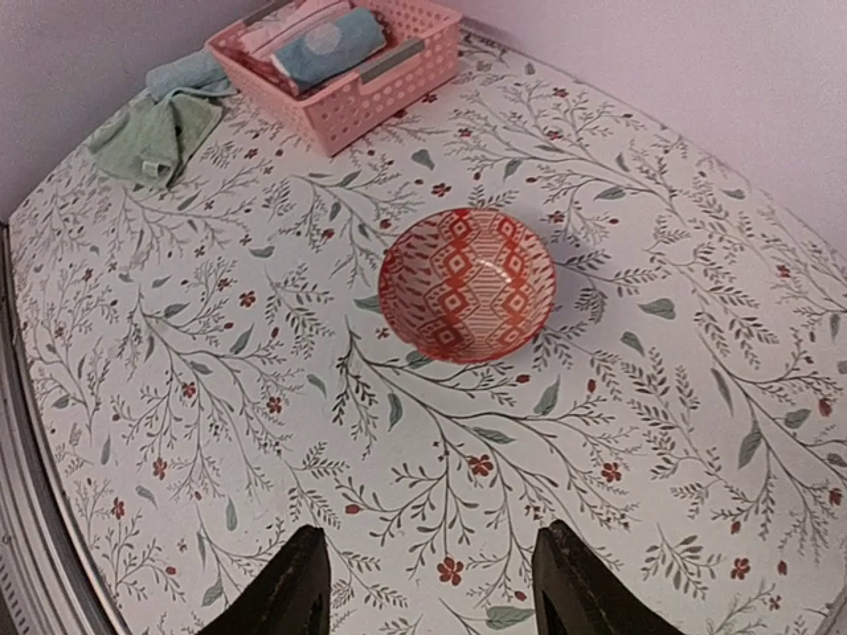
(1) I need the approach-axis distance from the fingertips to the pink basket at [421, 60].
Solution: 424 mm
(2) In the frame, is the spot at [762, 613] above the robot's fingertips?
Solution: no
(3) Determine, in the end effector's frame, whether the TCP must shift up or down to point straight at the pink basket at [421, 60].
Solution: up
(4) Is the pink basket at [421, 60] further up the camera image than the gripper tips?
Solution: yes
